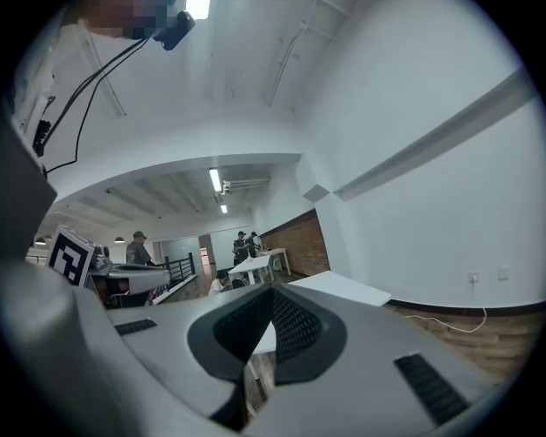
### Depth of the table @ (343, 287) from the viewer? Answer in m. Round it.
0.6

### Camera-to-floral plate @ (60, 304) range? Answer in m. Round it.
not in view

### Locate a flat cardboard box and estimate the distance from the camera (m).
not in frame

